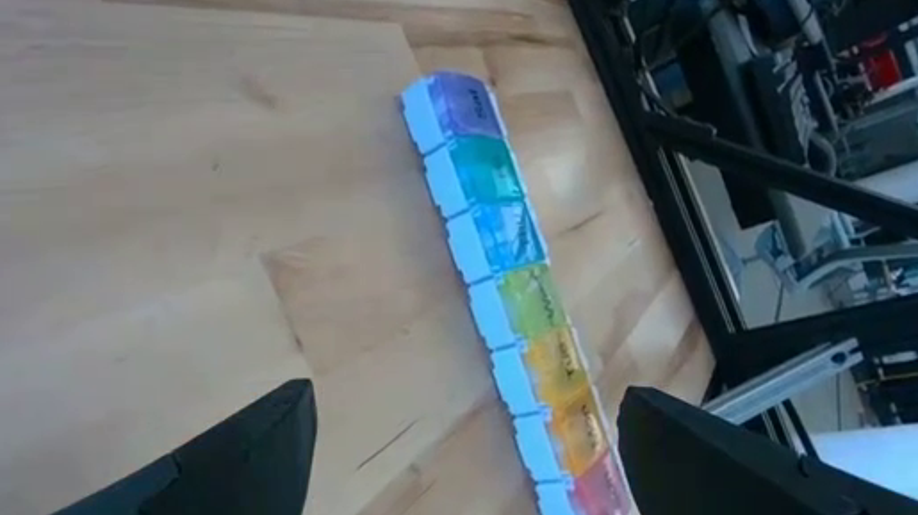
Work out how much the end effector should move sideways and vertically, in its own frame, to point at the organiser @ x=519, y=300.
right: 1.4 in, down: 1.2 in
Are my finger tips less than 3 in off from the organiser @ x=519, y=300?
no
